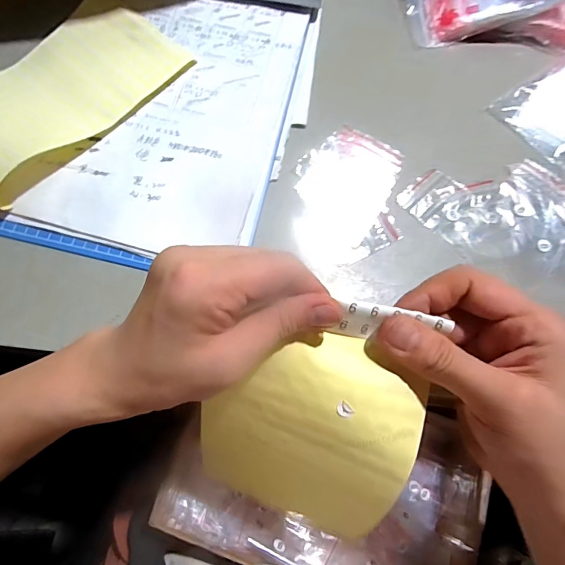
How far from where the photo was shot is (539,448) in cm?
19.5

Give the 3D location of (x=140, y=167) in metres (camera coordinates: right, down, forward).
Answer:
(-0.120, -0.094, 0.315)

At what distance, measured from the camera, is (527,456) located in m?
0.20

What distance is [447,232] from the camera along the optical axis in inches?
13.15

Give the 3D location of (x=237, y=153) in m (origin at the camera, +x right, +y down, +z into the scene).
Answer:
(-0.041, -0.106, 0.329)

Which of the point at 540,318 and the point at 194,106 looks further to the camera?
the point at 194,106

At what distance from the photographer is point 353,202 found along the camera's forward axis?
0.33m

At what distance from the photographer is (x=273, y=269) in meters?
0.19

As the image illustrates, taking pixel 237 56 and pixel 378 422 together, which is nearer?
pixel 378 422

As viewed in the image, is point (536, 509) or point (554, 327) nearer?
point (554, 327)

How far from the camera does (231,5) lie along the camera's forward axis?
1.234 ft

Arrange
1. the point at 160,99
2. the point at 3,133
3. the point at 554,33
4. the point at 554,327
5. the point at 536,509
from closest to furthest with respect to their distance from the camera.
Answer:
the point at 554,327 → the point at 536,509 → the point at 3,133 → the point at 160,99 → the point at 554,33

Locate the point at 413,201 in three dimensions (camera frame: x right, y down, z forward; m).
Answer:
(0.101, -0.064, 0.339)

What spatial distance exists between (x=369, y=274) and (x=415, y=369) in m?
0.11

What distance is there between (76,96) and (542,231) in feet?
1.30

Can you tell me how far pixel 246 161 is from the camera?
0.33 meters

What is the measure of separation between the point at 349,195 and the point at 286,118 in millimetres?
89

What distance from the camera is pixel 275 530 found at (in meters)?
0.34

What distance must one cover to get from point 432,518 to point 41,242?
416 mm

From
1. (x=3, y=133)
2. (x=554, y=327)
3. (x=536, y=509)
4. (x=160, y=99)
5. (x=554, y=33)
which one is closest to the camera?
(x=554, y=327)

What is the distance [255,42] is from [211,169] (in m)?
0.14

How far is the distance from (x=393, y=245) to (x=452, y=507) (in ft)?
0.79

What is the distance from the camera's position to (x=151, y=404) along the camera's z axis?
0.632 feet
